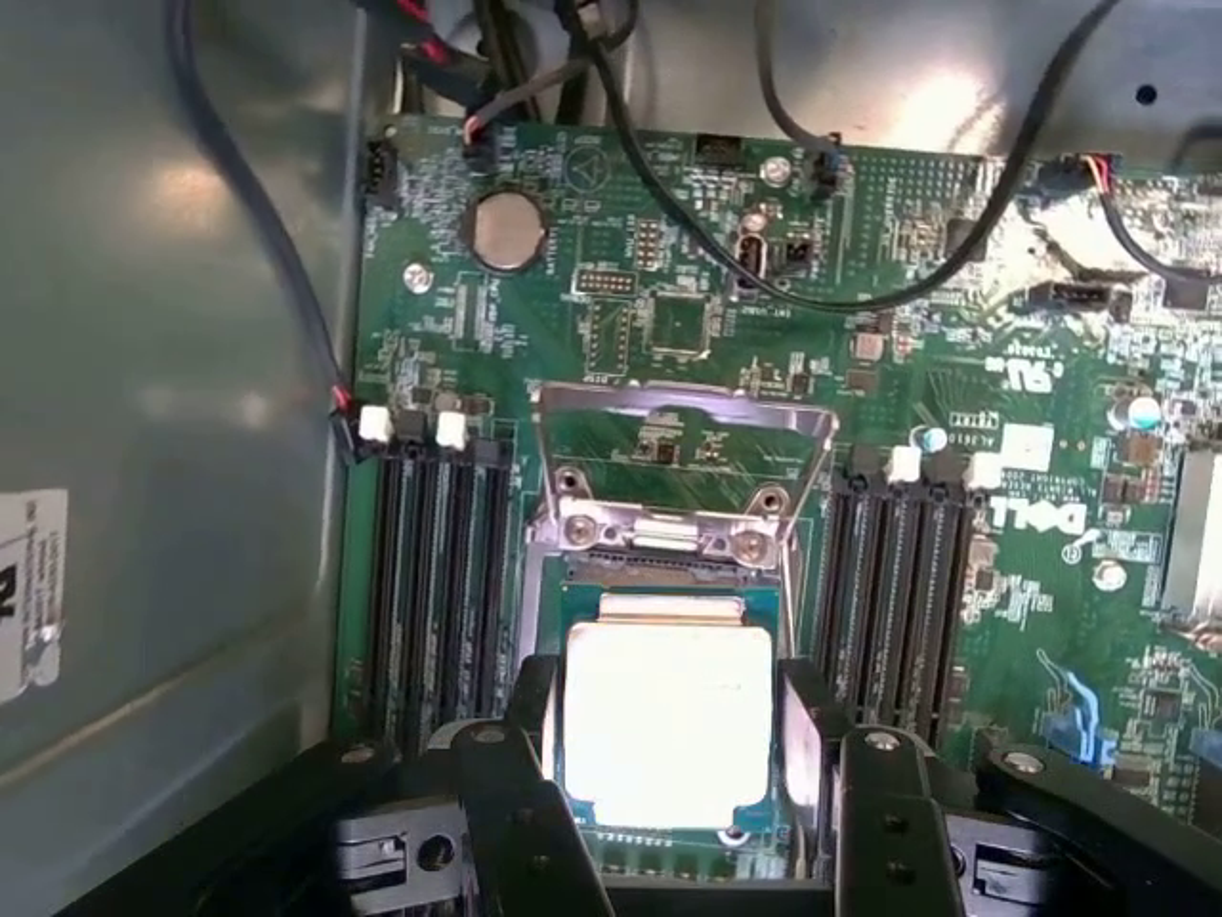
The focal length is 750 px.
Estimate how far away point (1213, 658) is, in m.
0.204
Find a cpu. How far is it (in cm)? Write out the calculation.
Location: (665, 723)
Endpoints: (667, 595), (667, 830)
Apparent span = 830 - 595 = 235 px
True span ≈ 4.4 cm
Distance from the camera = focal length * true span / apparent span = 750 * 4.4 / 235 = 14.0 cm
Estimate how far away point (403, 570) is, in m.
0.216
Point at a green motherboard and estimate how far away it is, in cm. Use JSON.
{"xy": [650, 323], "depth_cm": 20.7}
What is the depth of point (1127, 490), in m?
0.202
